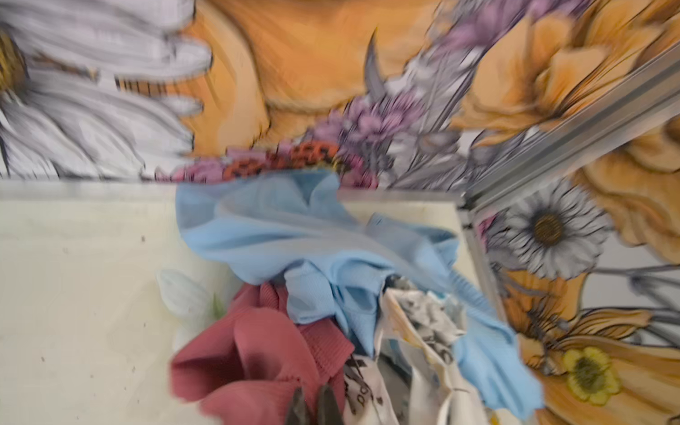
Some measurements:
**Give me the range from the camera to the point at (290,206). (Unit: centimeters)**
I'd say 30.8 cm.

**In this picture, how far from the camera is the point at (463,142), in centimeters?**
It's about 37.9 cm away.

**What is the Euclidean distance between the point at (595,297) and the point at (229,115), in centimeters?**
Approximately 44.1 cm.

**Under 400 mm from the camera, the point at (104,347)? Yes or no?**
yes

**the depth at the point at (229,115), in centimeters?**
Around 27.0 cm.

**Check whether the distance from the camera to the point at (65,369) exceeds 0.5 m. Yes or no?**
no

